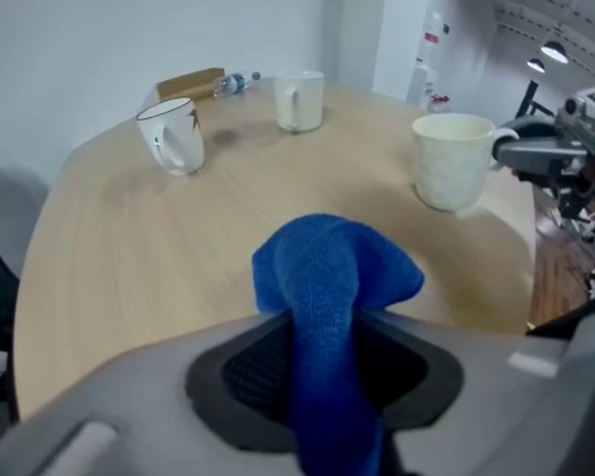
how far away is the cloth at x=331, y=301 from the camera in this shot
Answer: 9.9 cm
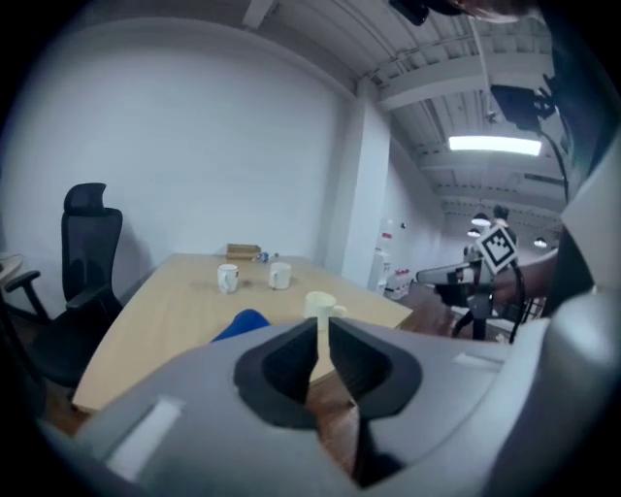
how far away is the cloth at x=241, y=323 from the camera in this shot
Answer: 27.8 cm
